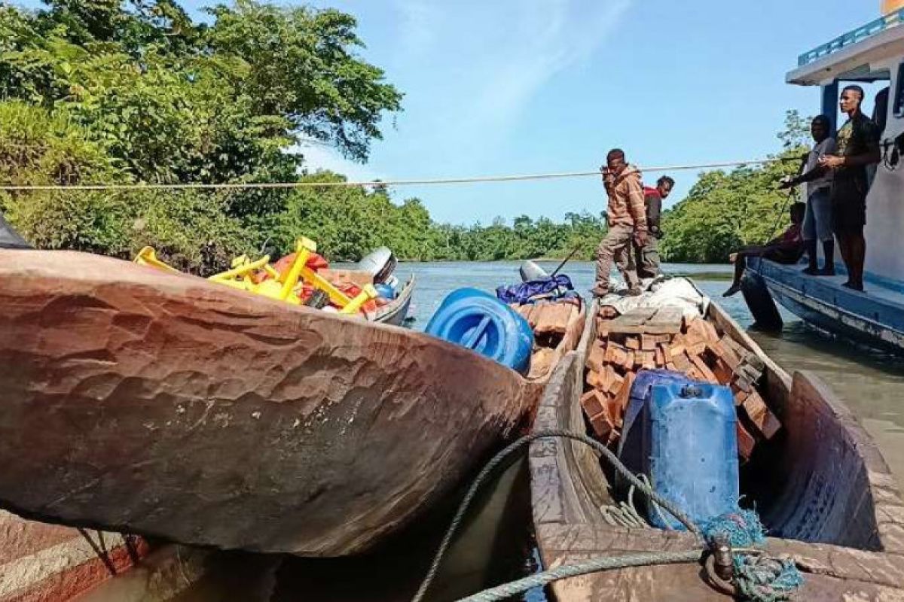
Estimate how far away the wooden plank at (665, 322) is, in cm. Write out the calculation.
Edge pixels: (648, 321), (683, 321)
Actual size ≈ 26.7 cm
Apparent size = 683 − 648 = 35 px
Focal length ≈ 750 px
Depth = focal length × actual size ÷ apparent size = 750 × 26.7 ÷ 35 = 572.1 cm
